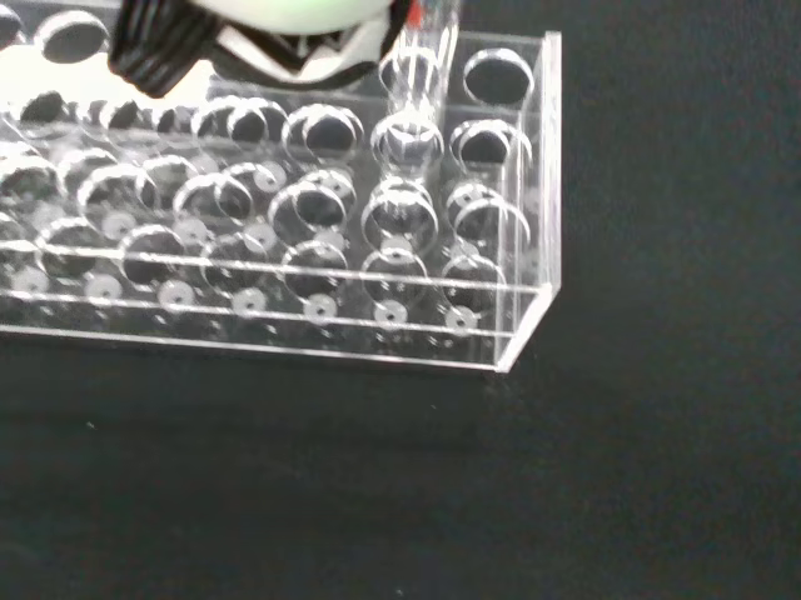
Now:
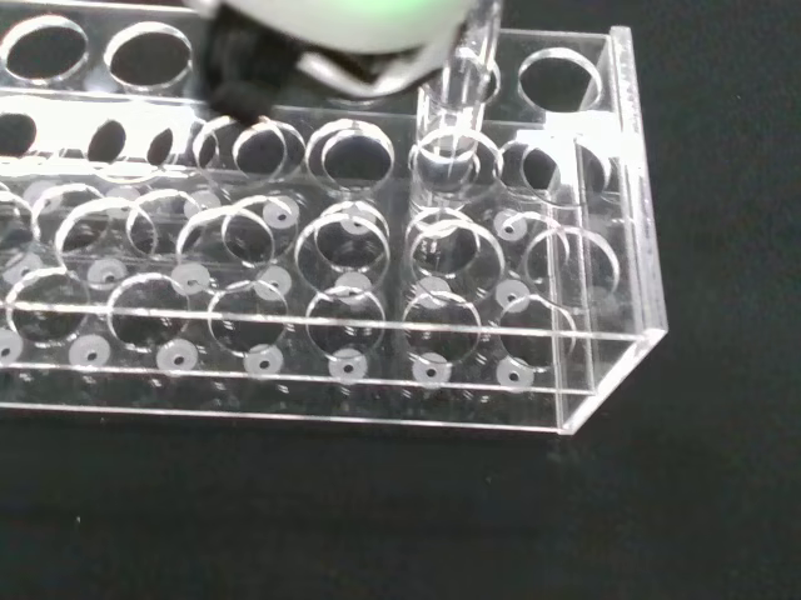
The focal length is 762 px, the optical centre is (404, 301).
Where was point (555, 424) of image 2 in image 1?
[492, 362]
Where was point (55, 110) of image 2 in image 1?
[78, 88]
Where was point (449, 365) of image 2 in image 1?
[404, 310]
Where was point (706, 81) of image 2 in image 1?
[649, 69]
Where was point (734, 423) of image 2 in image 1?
[642, 366]
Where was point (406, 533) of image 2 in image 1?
[362, 446]
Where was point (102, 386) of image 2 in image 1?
[113, 318]
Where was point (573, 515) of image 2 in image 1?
[501, 437]
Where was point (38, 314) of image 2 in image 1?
[62, 257]
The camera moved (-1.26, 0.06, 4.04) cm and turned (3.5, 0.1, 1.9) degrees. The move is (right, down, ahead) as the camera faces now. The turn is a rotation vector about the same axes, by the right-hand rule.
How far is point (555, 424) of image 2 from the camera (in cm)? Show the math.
Same point in image 1: (492, 362)
Lens distortion: small
Corrected for the turn = (492, 362) rotated by (-3.5, -0.1, -1.9) degrees = (494, 406)
Disparity in x = 494 - 555 = -61 px
Pixels from centre = 494 - 404 = 90 px
Depth = (focal length * move right - pixels from centre * move ahead) / disparity = (762 * (-1.26) - 90 * 4.04) / (-61) = (-960.12 - 363.6) / (-61) = -1323.72 / (-61) = 21.7 cm
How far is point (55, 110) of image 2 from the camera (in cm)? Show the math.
Same point in image 1: (78, 88)
Lens distortion: small
Corrected for the turn = (78, 88) rotated by (-3.5, -0.1, -1.9) degrees = (75, 148)
Disparity in y = 148 - 110 = 38 px
Pixels from centre = 148 - 301 = -153 px
Depth = (focal length * move down - pixels from centre * move ahead) / disparity = (762 * 0.06 - (-153) * 4.04) / 38 = (45.72 - (-618.12)) / 38 = 663.84 / 38 = 17.5 cm
